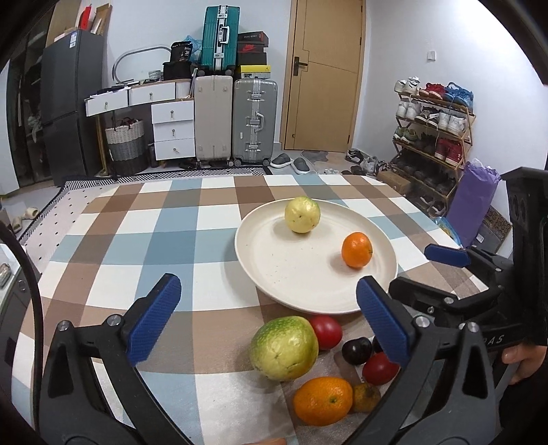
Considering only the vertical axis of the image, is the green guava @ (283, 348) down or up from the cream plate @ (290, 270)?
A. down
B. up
A.
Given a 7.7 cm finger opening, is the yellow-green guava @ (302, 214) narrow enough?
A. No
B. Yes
B.
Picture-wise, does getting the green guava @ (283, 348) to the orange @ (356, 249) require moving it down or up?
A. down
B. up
B.
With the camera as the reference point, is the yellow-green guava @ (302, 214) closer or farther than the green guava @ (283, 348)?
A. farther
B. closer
A.
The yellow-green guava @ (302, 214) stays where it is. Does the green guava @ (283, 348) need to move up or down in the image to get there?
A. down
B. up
B.
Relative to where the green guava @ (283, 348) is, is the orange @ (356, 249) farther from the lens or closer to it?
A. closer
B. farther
B.
